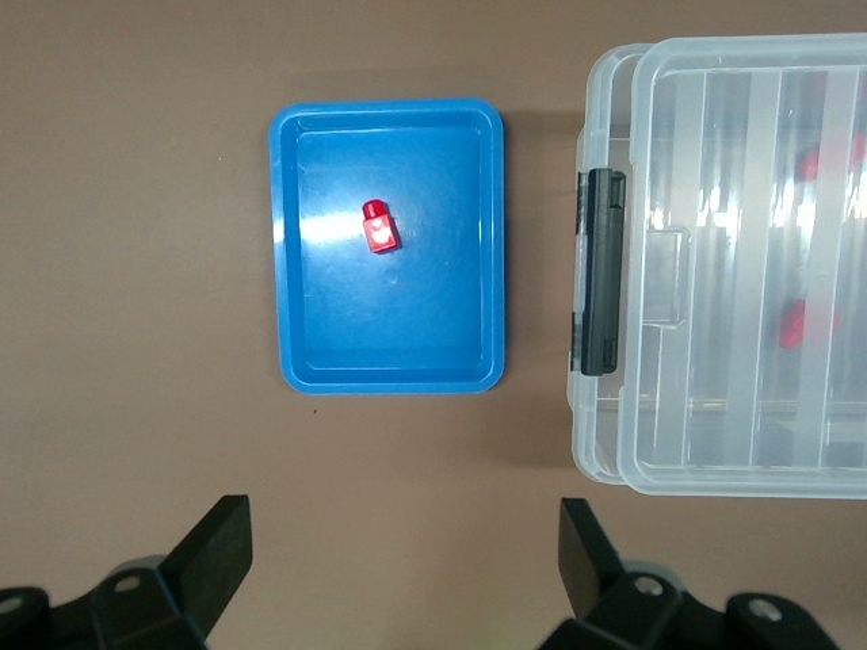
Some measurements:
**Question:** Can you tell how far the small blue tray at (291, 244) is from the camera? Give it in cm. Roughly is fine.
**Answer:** Maybe 62 centimetres.

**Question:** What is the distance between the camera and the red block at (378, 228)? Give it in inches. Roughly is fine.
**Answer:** 24 inches.

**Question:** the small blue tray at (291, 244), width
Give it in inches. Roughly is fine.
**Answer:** It's about 10 inches across.

